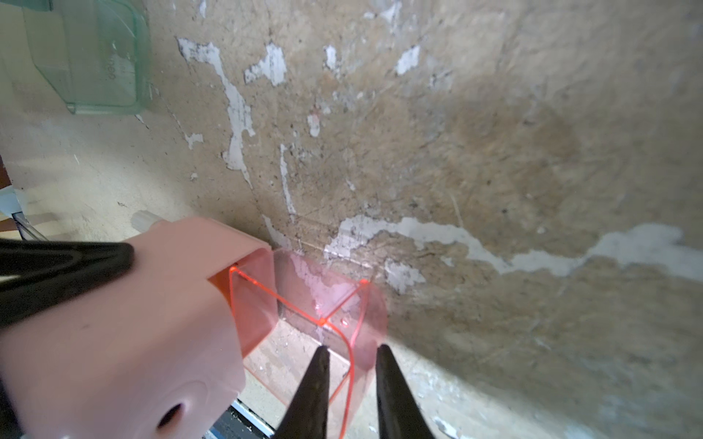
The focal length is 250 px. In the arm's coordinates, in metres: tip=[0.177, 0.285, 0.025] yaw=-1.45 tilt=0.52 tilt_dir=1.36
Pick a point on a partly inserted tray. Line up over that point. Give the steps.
Partly inserted tray: at (359, 322)
Where the gripper would land: (370, 329)
Offset right in the image ≈ -0.006 m
Offset up in the image ≈ 0.001 m
Image right, in the arm's axes = (cos(yaw), sin(yaw)) = (cos(-1.45), sin(-1.45)) = (0.121, -0.993)
Image up, in the arm's axes = (-sin(yaw), cos(yaw)) = (0.993, 0.121)
Move = offset right * image right + offset up * image up = -0.006 * (0.121, -0.993) + 0.001 * (0.993, 0.121) = (0.000, 0.006) m
Goal = tip + move = (0.177, 0.285) + (0.000, 0.006) = (0.177, 0.291) m
Length of the move = sqrt(0.000^2 + 0.006^2) = 0.006 m
Already lined up (within 0.02 m)? 0.006 < 0.02, so yes
